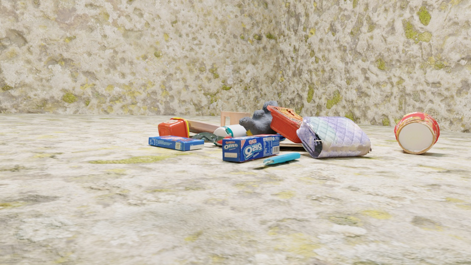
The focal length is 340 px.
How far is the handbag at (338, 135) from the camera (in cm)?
97.9
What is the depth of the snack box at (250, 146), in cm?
88.0
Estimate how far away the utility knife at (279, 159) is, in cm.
80.3
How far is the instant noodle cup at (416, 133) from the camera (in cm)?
111.9
